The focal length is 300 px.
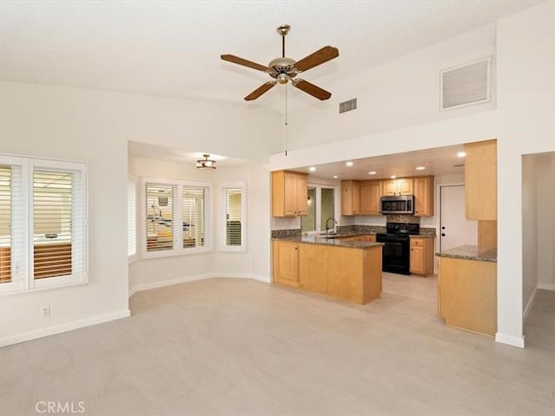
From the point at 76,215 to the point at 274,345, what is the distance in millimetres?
2942

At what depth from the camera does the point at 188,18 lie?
2.73 metres

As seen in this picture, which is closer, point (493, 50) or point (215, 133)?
point (493, 50)

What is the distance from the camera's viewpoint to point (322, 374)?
267 cm

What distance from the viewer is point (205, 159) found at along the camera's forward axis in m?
5.51

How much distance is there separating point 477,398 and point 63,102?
522 cm

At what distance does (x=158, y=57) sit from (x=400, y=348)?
4.15 metres

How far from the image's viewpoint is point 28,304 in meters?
3.41

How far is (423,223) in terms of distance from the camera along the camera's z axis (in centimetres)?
694

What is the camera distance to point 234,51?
137 inches

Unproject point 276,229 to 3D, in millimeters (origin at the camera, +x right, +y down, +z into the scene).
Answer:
(-28, 451, 6259)

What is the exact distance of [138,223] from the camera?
5463 millimetres

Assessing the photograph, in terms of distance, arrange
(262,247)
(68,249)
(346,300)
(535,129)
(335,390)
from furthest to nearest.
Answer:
(262,247) > (346,300) > (68,249) > (535,129) > (335,390)

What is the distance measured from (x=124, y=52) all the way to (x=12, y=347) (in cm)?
344

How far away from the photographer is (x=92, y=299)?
3872mm

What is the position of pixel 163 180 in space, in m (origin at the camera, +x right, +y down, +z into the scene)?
(-2.24, -0.53, 5.79)

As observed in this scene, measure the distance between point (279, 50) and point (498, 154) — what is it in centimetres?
275

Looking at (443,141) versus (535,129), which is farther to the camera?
(443,141)

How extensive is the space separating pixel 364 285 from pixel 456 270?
1.33m

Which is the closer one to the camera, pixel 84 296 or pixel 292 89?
pixel 84 296

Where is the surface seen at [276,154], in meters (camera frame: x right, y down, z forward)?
(-0.03, -1.11, 6.16)

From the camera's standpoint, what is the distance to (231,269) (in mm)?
6557

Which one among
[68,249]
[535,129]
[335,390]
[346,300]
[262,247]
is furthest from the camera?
[262,247]
